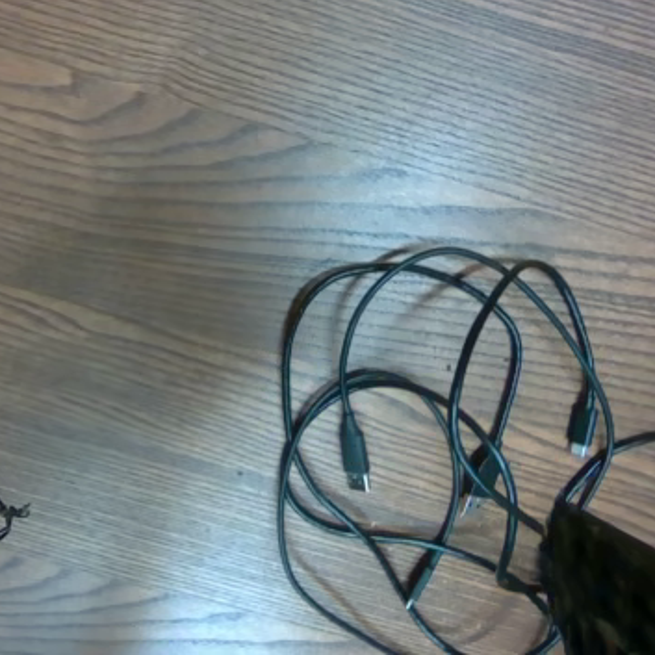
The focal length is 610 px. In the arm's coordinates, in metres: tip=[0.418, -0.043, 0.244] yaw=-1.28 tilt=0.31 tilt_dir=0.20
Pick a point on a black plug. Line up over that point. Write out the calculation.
Black plug: pixel (355, 459)
Going straight down, the gripper lands at: (245, 316)
Error right in the picture ~ 0.065 m
Error up in the picture ~ -0.083 m
Picture right, in the arm's axes = (cos(yaw), sin(yaw)) = (cos(-1.28), sin(-1.28)) = (0.287, -0.958)
Picture up, in the arm's axes = (-sin(yaw), cos(yaw)) = (0.958, 0.287)
Move = error right * picture right + error up * picture up = 0.065 * (0.287, -0.958) + (-0.083) * (0.958, 0.287) = (-0.061, -0.086) m
New position = tip + move = (0.418, -0.043) + (-0.061, -0.086) = (0.357, -0.129) m
Length of the move = sqrt((-0.061)**2 + (-0.086)**2) = 0.105 m
Lined up already (within 0.02 m)? 0.105 >= 0.02, so no
